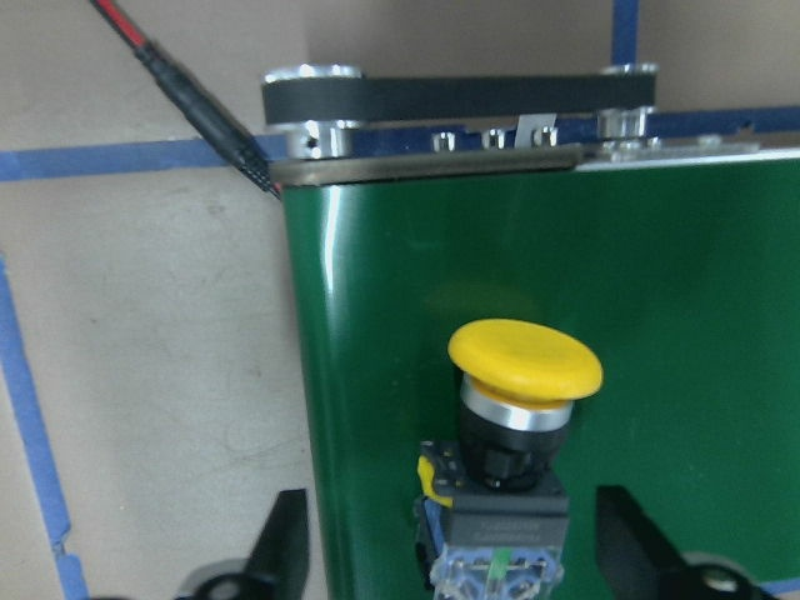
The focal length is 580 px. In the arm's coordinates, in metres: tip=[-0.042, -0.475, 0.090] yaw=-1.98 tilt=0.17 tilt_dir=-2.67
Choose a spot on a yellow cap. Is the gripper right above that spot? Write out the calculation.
Yellow cap: pixel (523, 363)
Spot straight below the gripper: (448, 510)
Offset right in the image ≈ 0.018 m
Offset up in the image ≈ 0.043 m
Image right, in the arm's axes = (cos(yaw), sin(yaw)) = (cos(-1.98), sin(-1.98)) = (-0.398, -0.917)
Image up, in the arm's axes = (-sin(yaw), cos(yaw)) = (0.917, -0.398)
Move = offset right · image right + offset up · image up = 0.018 · (-0.398, -0.917) + 0.043 · (0.917, -0.398) = (0.032, -0.034) m
Target = tip + move = (-0.042, -0.475) + (0.032, -0.034) = (-0.010, -0.509) m
Length of the move = √(0.032² + (-0.034)²) = 0.047 m
Lined up (within 0.02 m)? 0.047 ≥ 0.02, so no
